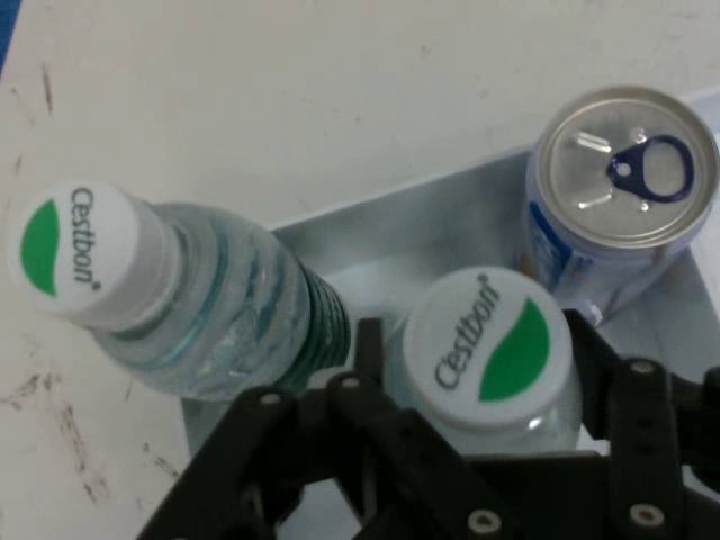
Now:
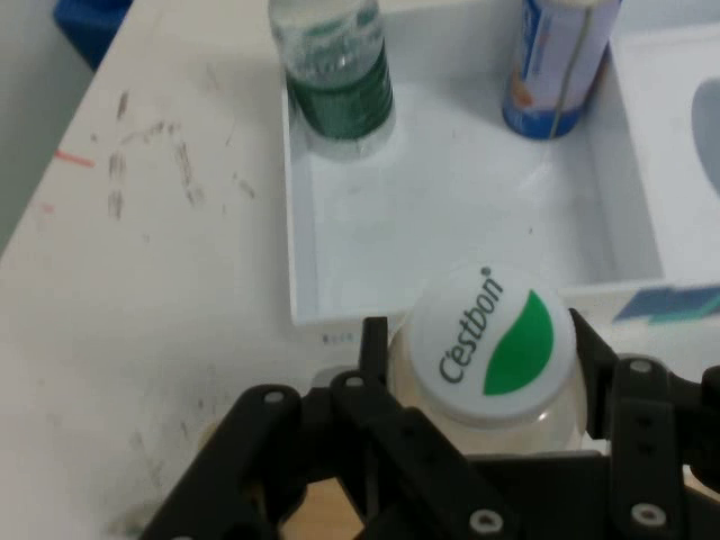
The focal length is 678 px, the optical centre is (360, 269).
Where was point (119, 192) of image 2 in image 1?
out of view
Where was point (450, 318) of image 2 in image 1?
moved
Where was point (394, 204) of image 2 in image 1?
hidden
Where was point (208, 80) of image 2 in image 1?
hidden
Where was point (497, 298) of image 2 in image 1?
moved
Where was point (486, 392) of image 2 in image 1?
moved
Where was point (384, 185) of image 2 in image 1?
hidden
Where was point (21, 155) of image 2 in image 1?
out of view
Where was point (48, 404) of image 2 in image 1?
out of view
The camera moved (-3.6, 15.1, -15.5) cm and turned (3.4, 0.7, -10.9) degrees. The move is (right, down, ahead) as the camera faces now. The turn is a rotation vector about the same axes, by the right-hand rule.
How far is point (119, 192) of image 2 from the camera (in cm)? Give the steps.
Match in image 1: out of view, so can't triangulate
Depth by eye ≈ 48.7 cm
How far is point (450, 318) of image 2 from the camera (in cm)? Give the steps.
Match in image 1: it moved, so can't triangulate
Depth by eye ≈ 16.8 cm
